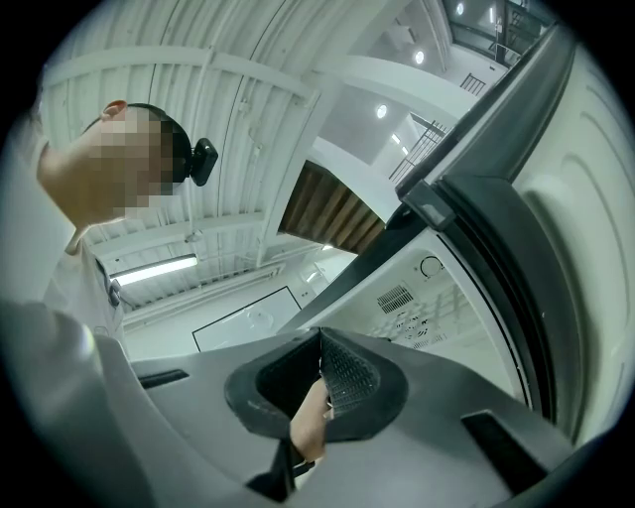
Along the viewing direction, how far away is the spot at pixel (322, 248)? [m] 3.93 metres.
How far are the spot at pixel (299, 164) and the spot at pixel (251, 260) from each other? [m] 1.91 metres.
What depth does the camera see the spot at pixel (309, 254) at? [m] 3.84 metres.
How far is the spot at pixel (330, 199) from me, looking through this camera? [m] 2.22 metres.
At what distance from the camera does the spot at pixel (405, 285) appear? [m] 0.30 metres.
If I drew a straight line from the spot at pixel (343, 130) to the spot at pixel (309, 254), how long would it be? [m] 3.36 metres.
